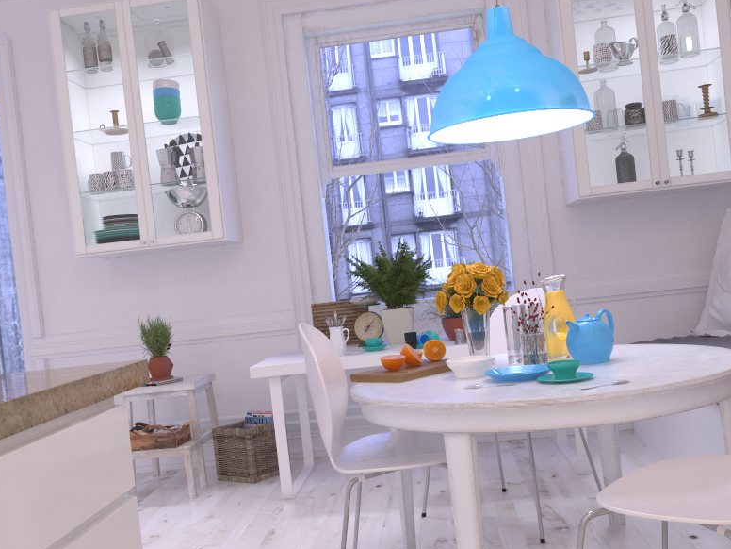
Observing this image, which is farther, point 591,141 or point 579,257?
point 579,257

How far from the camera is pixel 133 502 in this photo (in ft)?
4.74

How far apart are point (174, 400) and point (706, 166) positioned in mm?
3099

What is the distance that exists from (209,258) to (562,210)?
199 centimetres

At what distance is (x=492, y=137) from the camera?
3.15 meters

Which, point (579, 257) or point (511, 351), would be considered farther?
point (579, 257)

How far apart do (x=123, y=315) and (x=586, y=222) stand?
265 centimetres

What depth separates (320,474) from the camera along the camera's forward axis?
4199mm

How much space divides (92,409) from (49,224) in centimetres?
375

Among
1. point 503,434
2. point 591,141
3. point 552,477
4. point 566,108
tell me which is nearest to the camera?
point 566,108

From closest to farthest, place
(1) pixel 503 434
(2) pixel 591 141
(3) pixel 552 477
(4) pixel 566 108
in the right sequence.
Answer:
(4) pixel 566 108
(3) pixel 552 477
(2) pixel 591 141
(1) pixel 503 434

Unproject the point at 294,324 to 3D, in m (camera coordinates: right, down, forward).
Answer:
(-0.40, 0.28, 4.68)

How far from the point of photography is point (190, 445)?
156 inches

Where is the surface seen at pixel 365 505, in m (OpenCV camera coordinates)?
(0.00, 0.98, 3.52)

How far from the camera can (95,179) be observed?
4.39 meters

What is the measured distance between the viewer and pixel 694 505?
5.46ft

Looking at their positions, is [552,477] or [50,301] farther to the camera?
[50,301]

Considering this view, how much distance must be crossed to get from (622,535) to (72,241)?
3424mm

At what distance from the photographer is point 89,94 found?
439 centimetres

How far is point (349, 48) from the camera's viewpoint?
4.83 metres

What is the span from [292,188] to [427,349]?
2134 mm

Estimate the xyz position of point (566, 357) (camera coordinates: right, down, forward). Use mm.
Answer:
(640, 266, 2663)

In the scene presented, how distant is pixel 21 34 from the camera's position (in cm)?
483
